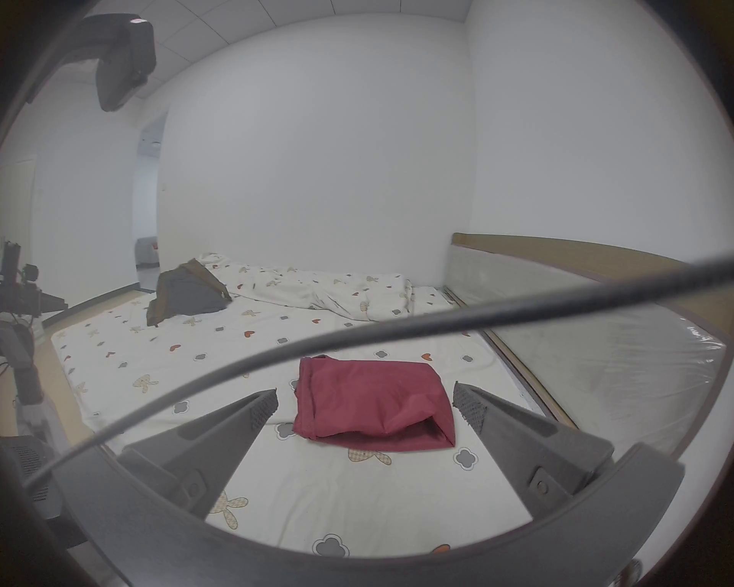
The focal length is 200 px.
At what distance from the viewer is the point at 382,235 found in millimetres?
1374

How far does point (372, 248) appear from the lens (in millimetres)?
1402

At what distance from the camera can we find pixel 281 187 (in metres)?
1.307

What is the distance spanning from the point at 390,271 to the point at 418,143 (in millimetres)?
954

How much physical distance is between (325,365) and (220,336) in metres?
0.460

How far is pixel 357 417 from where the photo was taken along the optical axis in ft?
0.998

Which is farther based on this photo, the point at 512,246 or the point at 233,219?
the point at 233,219

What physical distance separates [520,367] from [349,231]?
126.0 centimetres

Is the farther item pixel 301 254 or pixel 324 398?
pixel 301 254

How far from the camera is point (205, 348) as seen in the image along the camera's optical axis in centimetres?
52.9

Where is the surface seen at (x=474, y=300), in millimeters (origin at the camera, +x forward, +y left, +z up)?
(907, -534, -35)

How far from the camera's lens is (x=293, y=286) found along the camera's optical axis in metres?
0.987

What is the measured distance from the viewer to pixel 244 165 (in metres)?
1.264

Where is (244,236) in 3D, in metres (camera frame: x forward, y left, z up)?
(1.438, 0.998, 0.471)

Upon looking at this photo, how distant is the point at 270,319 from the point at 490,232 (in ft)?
4.178

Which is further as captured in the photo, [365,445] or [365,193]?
[365,193]

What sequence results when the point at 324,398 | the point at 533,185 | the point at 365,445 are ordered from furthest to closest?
the point at 533,185 > the point at 324,398 > the point at 365,445

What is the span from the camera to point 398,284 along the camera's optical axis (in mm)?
1148

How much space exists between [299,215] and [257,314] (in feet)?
2.821

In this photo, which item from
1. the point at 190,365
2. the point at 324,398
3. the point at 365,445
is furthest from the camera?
the point at 190,365

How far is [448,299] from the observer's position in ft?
3.940

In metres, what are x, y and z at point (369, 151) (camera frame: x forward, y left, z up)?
(1.198, -0.025, 0.990)

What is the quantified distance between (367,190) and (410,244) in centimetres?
48.7
